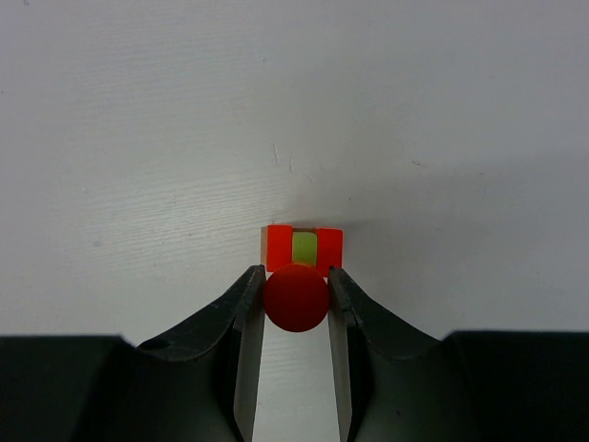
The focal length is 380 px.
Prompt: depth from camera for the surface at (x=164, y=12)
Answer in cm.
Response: 26.3

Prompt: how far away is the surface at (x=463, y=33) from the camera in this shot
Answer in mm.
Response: 262

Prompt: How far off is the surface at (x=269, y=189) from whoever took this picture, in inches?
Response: 10.4

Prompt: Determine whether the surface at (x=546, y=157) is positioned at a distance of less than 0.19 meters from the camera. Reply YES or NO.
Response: NO.

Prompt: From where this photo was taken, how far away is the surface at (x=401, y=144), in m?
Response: 0.264

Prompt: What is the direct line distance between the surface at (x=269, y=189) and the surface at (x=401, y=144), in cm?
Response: 9.8

